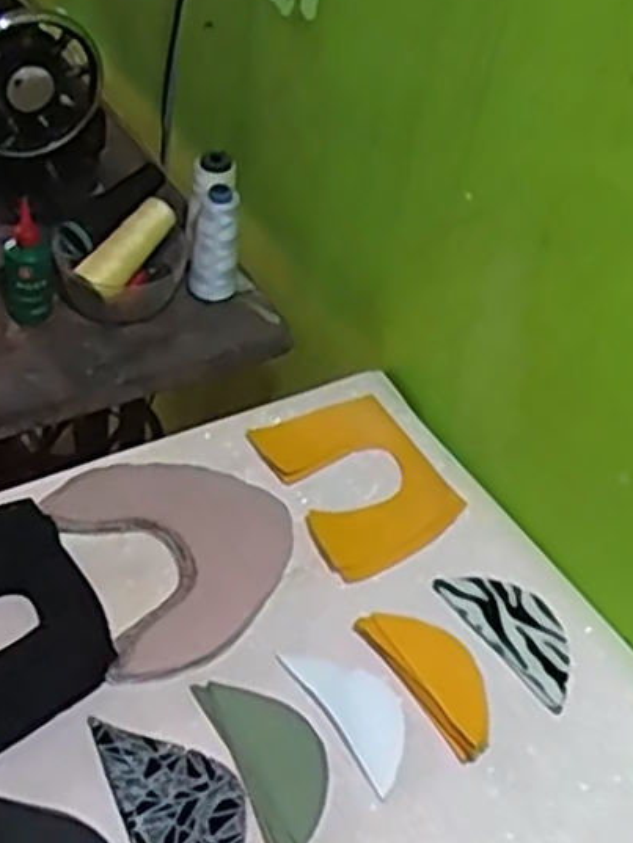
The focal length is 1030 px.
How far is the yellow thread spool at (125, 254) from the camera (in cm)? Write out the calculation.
Endpoints: (90, 288), (172, 208)
Real size ≈ 10.5 cm
Apparent size = √((172 - 90)² + (288 - 208)²) = 115 px
Distance from the camera = focal length × real size / apparent size = 1030 × 10.5 / 115 = 94.0 cm
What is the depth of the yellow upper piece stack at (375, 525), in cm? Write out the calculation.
Endpoints: (313, 410), (407, 559)
Real size ≈ 13.8 cm
Apparent size = √((407 - 313)² + (559 - 410)²) = 176 px
Distance from the camera = focal length × real size / apparent size = 1030 × 13.8 / 176 = 80.8 cm
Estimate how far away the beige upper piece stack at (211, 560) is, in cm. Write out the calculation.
Endpoints: (41, 508), (287, 508)
Real size ≈ 17.8 cm
Apparent size = 287 - 41 = 246 px
Distance from the camera = focal length × real size / apparent size = 1030 × 17.8 / 246 = 74.5 cm
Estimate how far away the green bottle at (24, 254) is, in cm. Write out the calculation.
Endpoints: (22, 198), (32, 326)
Real size ≈ 11.5 cm
Apparent size = √((32 - 22)² + (326 - 198)²) = 128 px
Distance from the camera = focal length × real size / apparent size = 1030 × 11.5 / 128 = 92.5 cm
